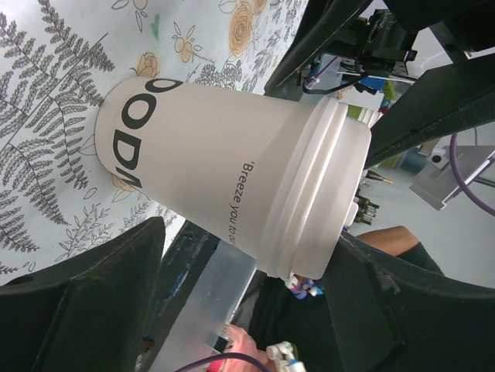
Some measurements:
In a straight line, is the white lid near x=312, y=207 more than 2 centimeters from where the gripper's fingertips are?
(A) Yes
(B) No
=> A
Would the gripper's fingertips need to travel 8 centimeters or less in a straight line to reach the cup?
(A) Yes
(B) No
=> A
